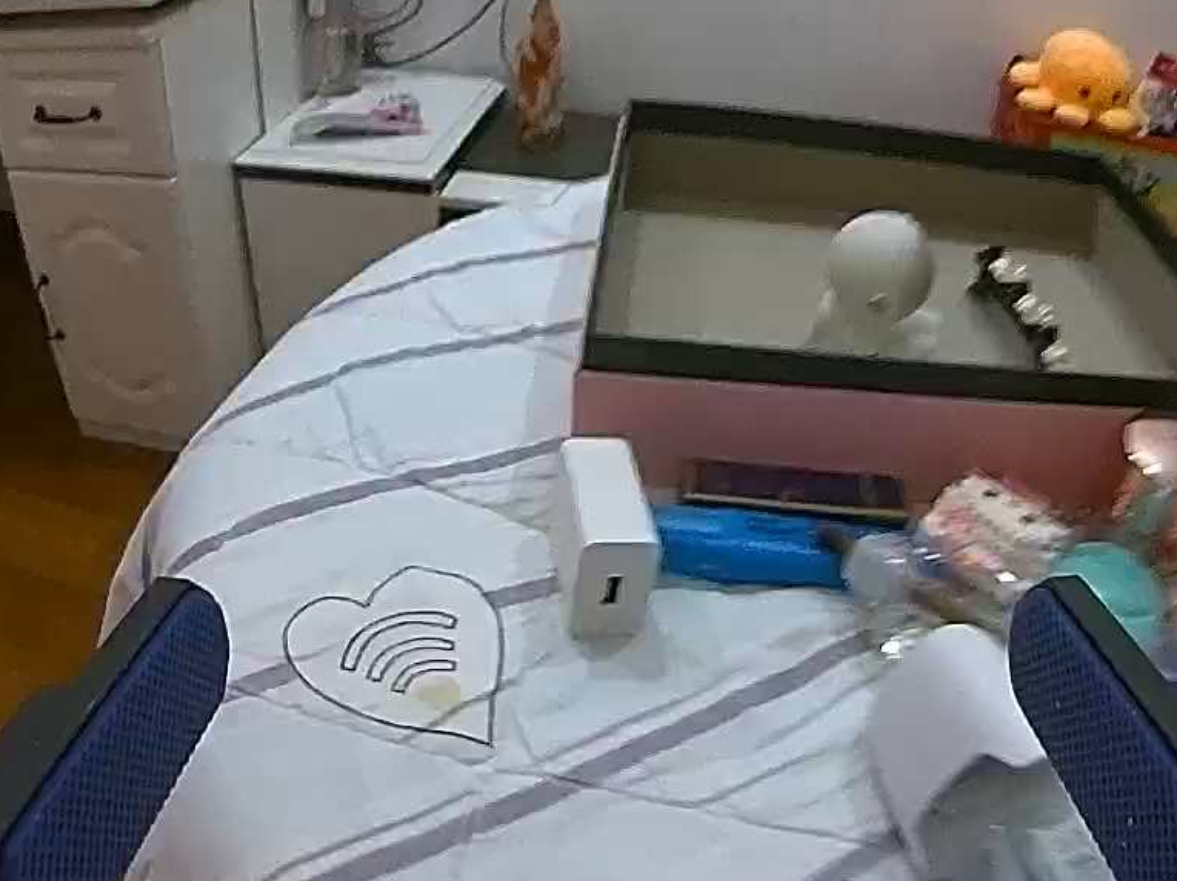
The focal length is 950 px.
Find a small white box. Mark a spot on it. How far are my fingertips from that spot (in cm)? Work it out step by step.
Where the fingertips would meet: pixel (606, 558), depth ≈ 13.1 cm
Small white box: pixel (602, 509), depth ≈ 27.1 cm
Forward = object depth − fingertip depth = 27.1 − 13.1 = 14.0 cm
Right of the fingertips ≈ -0.2 cm
Down from the fingertips ≈ 2.3 cm
Straight-line distance = √(forward² + right² + down²) = √(14.0² + (-0.2)² + 2.3²) = 14.2 cm
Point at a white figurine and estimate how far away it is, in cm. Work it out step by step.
Pixel: (876, 308)
Edges: (828, 278), (930, 288)
Size in pixels = √((930 − 828)² + (288 − 278)²) = 102 px
Physical size ≈ 4.1 cm
Depth = focal length × physical size ÷ size in pixels = 950 × 4.1 ÷ 102 = 38.2 cm
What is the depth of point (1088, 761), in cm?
8.3
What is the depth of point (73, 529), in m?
1.198
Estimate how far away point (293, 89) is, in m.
1.396
